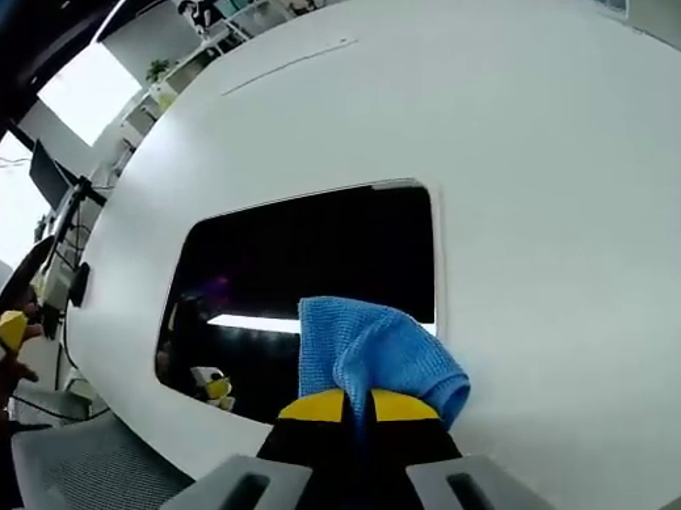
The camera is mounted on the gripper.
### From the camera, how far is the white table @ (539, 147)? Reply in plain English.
Relative to the camera, the white table @ (539, 147) sits at a depth of 6.0 inches.

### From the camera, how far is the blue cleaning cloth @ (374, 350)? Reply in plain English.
Relative to the camera, the blue cleaning cloth @ (374, 350) sits at a depth of 4.4 inches.

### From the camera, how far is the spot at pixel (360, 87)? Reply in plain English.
Relative to the camera, the spot at pixel (360, 87) sits at a depth of 10.5 inches.

